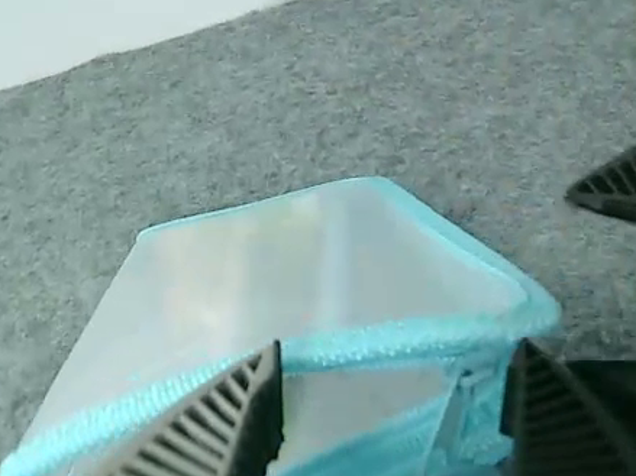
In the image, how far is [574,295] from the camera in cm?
25.7

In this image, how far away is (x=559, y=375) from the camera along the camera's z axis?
0.11 metres

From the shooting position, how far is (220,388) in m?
0.11

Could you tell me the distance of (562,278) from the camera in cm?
26.2

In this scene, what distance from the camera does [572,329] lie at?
0.823ft

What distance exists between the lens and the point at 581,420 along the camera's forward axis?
9.7 centimetres
